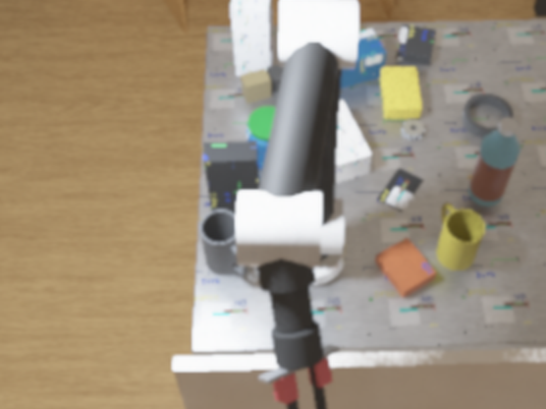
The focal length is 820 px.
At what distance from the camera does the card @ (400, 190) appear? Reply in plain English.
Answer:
About 5.0 ft.
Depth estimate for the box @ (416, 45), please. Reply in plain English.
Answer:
The depth is 5.5 ft.
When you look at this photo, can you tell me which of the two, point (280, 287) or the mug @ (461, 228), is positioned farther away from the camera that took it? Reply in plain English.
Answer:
The mug @ (461, 228) is further away.
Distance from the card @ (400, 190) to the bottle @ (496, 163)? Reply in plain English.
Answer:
Around 0.7 ft.
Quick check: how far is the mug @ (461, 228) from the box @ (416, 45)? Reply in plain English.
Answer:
Roughly 1.5 ft in a straight line.
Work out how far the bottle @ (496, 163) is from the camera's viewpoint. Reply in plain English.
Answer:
Roughly 4.6 ft.
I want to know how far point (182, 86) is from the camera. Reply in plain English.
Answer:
I'd estimate 9.5 ft.
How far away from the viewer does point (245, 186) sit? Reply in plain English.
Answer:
Point (245, 186) sits about 4.6 ft away.
